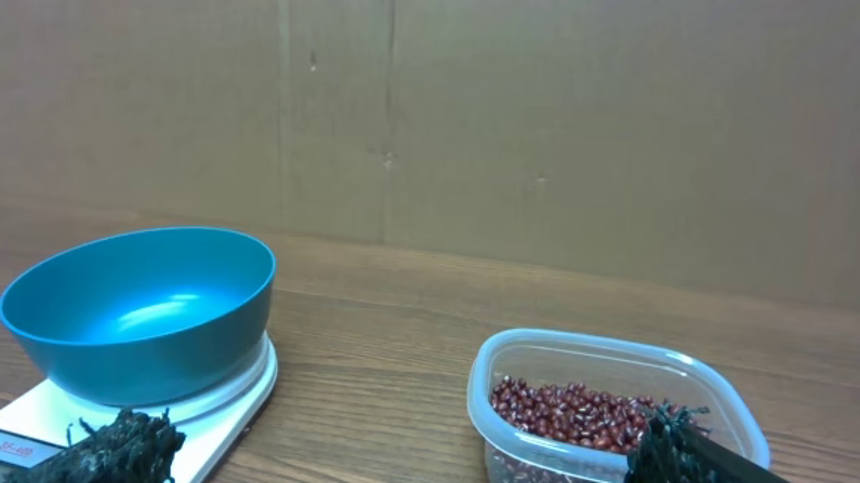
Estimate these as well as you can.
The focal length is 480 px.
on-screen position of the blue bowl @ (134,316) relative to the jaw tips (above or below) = above
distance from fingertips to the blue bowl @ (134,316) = 36.2 centimeters
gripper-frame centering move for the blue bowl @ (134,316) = 22.1 centimeters to the left; 12.6 centimeters down
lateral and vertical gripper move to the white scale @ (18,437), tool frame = 24.3 centimeters to the left; 15.0 centimeters down
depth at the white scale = 29.6 centimeters
